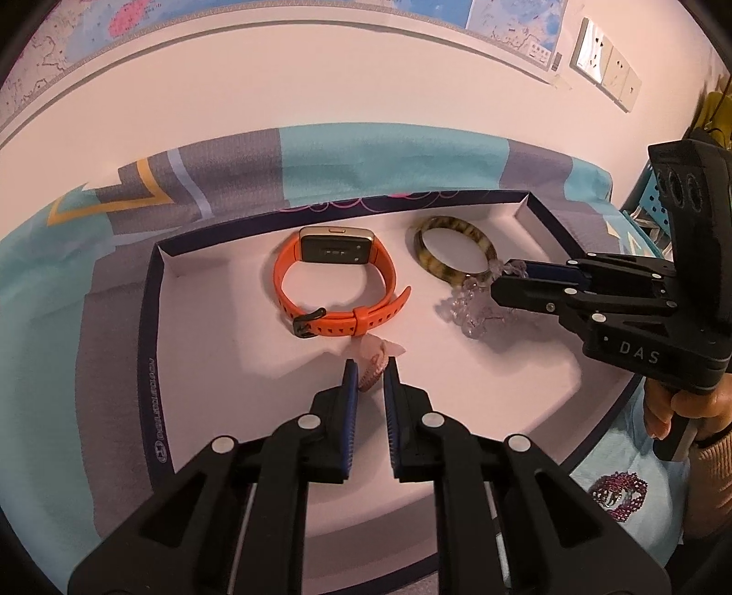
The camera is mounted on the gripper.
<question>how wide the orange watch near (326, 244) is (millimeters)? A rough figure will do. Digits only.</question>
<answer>65</answer>
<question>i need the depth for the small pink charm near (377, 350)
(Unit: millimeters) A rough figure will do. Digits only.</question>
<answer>127</answer>
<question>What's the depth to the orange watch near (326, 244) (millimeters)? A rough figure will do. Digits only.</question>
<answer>156</answer>
